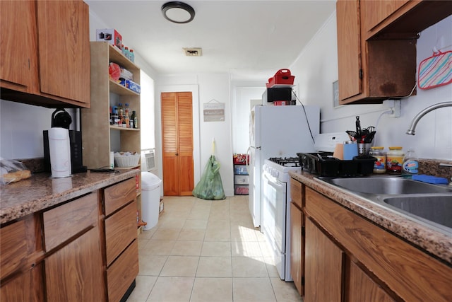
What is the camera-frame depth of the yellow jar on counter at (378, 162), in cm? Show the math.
Edge pixels: (377, 146), (377, 173)
Physical span across the view ~ 17.5 cm
Apparent span = 173 - 146 = 27 px
Focal length ~ 210 px
Depth = focal length * physical span / apparent span = 210 * 17.5 / 27 = 136.1 cm
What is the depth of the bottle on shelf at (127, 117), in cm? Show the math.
Edge pixels: (126, 102), (127, 128)
Physical span across the view ~ 27.7 cm
Apparent span = sqrt((127 - 126)**2 + (128 - 102)**2) = 26 px
Depth = focal length * physical span / apparent span = 210 * 27.7 / 26 = 223.7 cm
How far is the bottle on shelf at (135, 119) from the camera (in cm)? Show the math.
Edge pixels: (132, 110), (136, 128)
Physical span across the view ~ 21.4 cm
Apparent span = sqrt((136 - 132)**2 + (128 - 110)**2) = 18 px
Depth = focal length * physical span / apparent span = 210 * 21.4 / 18 = 249.7 cm
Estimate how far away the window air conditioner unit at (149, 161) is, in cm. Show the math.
Edge pixels: (148, 149), (148, 171)
Physical span across the view ~ 36.7 cm
Apparent span = 171 - 149 = 22 px
Depth = focal length * physical span / apparent span = 210 * 36.7 / 22 = 350.3 cm
